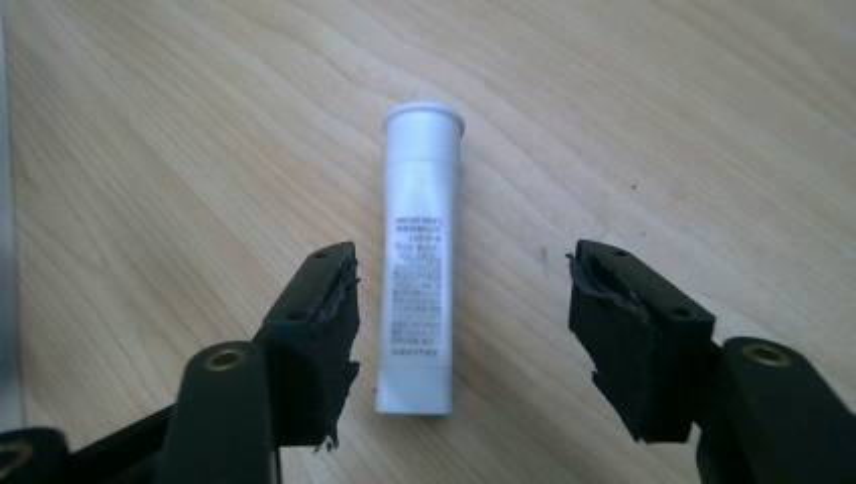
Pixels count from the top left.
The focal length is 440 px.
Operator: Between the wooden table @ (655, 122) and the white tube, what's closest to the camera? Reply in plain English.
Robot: Of the wooden table and the white tube, nearest the camera position is the white tube.
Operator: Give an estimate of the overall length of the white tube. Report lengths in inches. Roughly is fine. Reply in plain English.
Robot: End to end, the white tube spans about 3 in.
